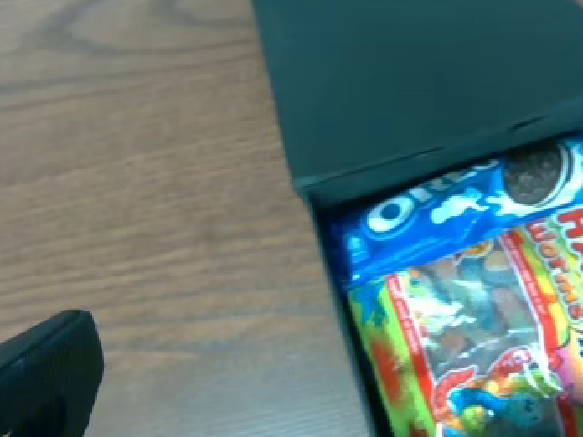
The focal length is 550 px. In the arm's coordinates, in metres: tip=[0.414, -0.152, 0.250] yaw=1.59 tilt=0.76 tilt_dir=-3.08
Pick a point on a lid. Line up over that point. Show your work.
Lid: pixel (431, 42)
Spot straight below the gripper: (357, 326)
Error right in the image ~ 0.046 m
Error up in the image ~ 0.173 m
Image right, in the arm's axes = (cos(yaw), sin(yaw)) = (cos(1.59), sin(1.59)) = (-0.019, 1.000)
Image up, in the arm's axes = (-sin(yaw), cos(yaw)) = (-1.000, -0.019)
Move = error right * image right + error up * image up = 0.046 * (-0.019, 1.000) + 0.173 * (-1.000, -0.019) = (-0.174, 0.043) m
Goal = tip + move = (0.414, -0.152) + (-0.174, 0.043) = (0.240, -0.109) m
Distance to move = sqrt((-0.174)**2 + 0.043**2) = 0.179 m
Lined up before the move (within 0.02 m)? 0.179 >= 0.02, so no
